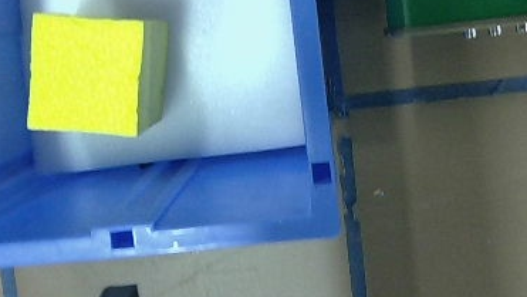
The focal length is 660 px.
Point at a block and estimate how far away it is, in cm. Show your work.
Location: (100, 68)
Edge pixels: (30, 71), (163, 79)
Size in the image = sqrt((163 - 30)**2 + (79 - 71)**2) = 133 px
Physical size ~ 7.3 cm
Distance = focal length * physical size / size in the image = 660 * 7.3 / 133 = 36.2 cm
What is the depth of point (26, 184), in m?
0.37
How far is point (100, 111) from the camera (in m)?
0.33
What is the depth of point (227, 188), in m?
0.33
